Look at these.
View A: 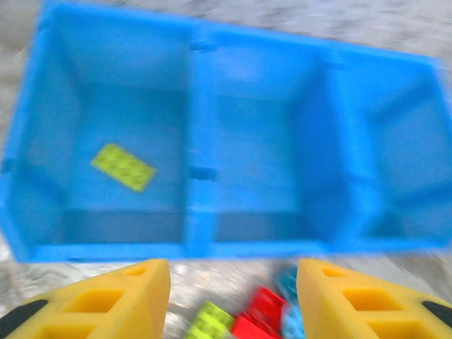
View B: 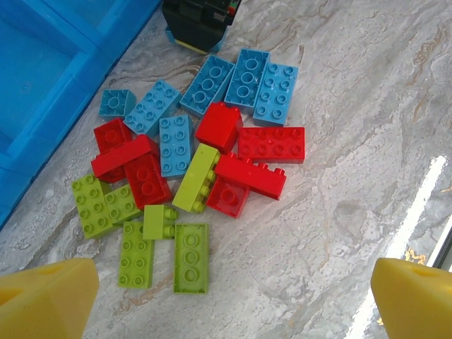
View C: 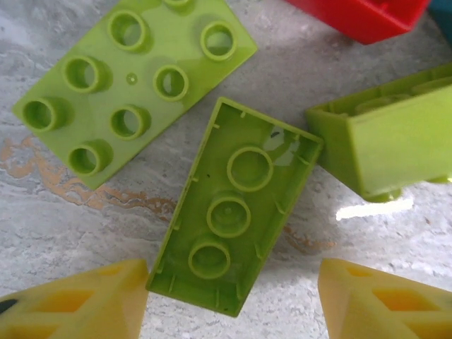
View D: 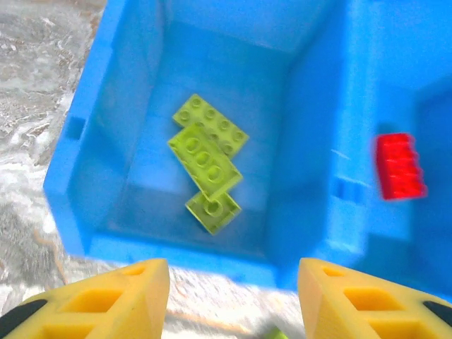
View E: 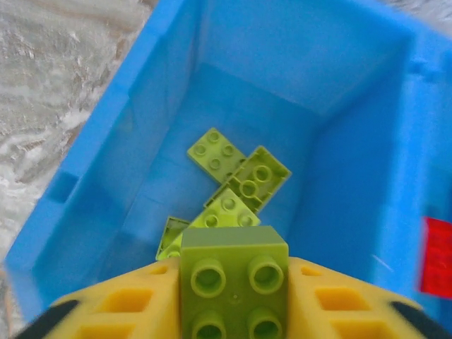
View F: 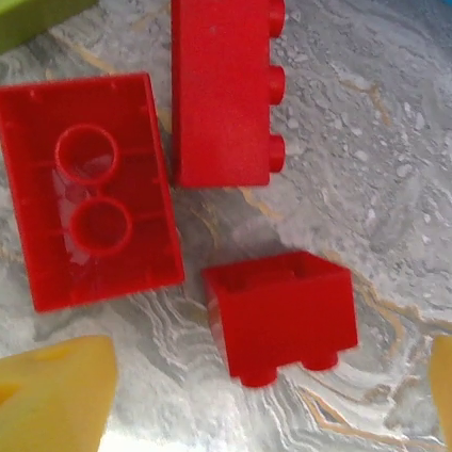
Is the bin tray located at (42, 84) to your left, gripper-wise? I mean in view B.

yes

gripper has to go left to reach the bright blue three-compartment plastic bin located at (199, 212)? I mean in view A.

yes

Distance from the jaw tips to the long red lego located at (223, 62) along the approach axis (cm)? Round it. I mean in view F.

Depth-wise, along the approach, the long red lego located at (223, 62) lies in front of the fingers by 2 cm.

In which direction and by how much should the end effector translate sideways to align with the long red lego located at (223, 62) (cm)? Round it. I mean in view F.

Measured left/right from the fingertips, the long red lego located at (223, 62) sits 1 cm left.

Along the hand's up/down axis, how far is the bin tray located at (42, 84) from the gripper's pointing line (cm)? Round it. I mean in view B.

Viewed through the wrist-mounted camera, the bin tray located at (42, 84) is displaced vertically from the gripper's boresight by 2 cm up.

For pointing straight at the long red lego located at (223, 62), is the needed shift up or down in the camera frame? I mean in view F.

Seen from the hand camera, aiming at the long red lego located at (223, 62) calls for a shift up.

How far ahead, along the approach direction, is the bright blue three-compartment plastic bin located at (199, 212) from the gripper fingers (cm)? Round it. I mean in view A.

Depth-wise, along the approach, the bright blue three-compartment plastic bin located at (199, 212) lies in front of the fingers by 12 cm.

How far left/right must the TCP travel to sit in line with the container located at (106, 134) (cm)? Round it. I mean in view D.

The left/right gap between the gripper fingers and the container located at (106, 134) measures 7 cm left.

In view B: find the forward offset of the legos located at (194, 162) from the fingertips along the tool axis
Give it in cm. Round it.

The approach depth from the fingertips to the legos located at (194, 162) is about 17 cm.

